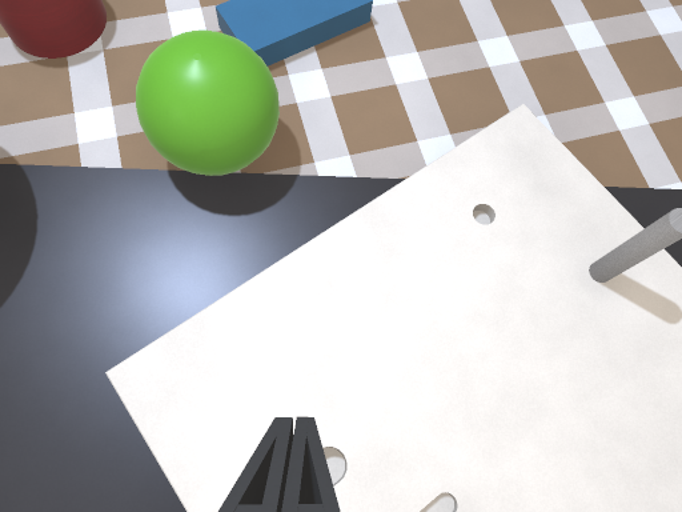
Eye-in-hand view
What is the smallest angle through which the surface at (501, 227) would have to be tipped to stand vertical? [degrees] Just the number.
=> 89
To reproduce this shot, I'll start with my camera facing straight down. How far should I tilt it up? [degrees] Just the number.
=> 21
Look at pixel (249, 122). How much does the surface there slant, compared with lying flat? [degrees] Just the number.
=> 62
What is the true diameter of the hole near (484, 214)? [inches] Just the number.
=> 0.4
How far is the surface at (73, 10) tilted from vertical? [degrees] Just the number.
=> 0
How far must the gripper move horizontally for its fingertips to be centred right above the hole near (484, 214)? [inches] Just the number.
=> 4.8
